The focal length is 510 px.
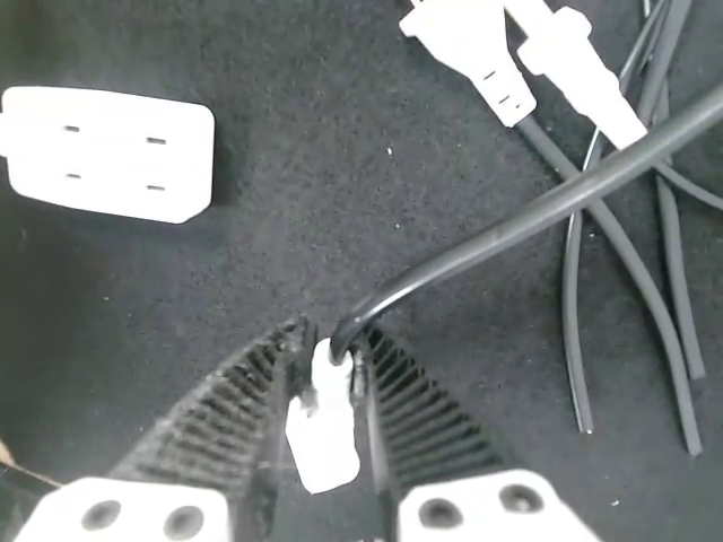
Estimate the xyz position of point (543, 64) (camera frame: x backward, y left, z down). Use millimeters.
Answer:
(-123, -45, -48)

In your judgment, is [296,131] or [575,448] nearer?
[296,131]

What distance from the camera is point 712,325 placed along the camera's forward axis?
0.499ft

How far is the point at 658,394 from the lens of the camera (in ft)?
0.53

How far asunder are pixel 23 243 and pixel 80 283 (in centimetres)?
2.0

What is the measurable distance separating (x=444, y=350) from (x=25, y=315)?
5.26 inches

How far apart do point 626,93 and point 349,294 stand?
9.1cm

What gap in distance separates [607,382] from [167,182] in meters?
0.14

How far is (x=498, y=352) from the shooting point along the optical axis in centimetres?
15.9

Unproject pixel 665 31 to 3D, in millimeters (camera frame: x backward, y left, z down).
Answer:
(-120, -73, -55)

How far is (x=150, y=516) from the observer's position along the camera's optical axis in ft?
0.23

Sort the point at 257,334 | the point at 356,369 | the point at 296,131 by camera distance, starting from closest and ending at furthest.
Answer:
the point at 356,369
the point at 296,131
the point at 257,334

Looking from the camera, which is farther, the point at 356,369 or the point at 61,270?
the point at 61,270

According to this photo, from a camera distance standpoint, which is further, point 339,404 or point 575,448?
point 575,448

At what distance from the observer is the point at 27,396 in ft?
0.57

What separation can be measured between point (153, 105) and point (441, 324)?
0.10 metres

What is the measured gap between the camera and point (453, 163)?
0.14 meters

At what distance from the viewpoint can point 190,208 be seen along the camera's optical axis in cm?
13.5

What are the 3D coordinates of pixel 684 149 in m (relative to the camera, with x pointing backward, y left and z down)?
(-0.137, -0.087, -0.031)

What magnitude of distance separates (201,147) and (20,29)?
0.192 feet

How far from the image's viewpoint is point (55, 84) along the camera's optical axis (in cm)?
14.1

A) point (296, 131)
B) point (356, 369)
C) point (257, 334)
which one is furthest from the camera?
point (257, 334)

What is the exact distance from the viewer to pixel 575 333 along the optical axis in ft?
0.49
